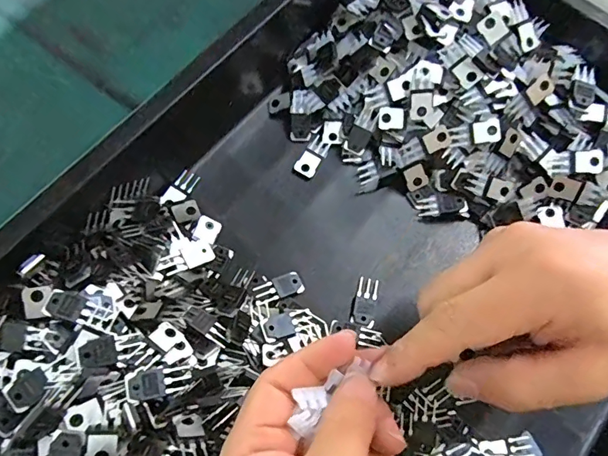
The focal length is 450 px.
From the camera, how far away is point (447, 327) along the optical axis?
184 millimetres

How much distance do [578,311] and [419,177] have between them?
179 mm

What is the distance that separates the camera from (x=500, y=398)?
19.4 cm

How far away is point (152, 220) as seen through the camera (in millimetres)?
307

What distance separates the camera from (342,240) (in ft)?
1.08

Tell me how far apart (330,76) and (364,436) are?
260 mm

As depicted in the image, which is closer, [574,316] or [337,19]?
[574,316]

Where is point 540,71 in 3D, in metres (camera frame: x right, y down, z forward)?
(0.162, -0.106, 0.318)

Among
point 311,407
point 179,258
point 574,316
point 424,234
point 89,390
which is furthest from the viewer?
point 424,234

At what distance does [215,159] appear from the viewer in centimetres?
34.3

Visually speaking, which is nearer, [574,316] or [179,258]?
[574,316]

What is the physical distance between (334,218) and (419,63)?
12.4 centimetres

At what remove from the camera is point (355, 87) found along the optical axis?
1.123ft

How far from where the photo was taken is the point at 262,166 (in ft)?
1.14

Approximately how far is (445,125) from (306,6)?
142 millimetres

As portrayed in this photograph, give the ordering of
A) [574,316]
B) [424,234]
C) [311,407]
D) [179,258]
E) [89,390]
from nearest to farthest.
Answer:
[574,316] → [311,407] → [89,390] → [179,258] → [424,234]

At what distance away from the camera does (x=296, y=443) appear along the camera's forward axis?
0.636 ft

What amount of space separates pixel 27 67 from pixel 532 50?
38.0cm

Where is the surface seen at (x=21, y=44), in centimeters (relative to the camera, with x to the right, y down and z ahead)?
(-22.8, -14.8, 37.6)

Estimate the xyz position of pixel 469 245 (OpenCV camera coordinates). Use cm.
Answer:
(12.2, 1.4, 33.5)

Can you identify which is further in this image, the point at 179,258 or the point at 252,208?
the point at 252,208

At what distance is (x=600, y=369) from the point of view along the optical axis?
17.8 centimetres

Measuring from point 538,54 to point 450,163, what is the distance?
0.09 m
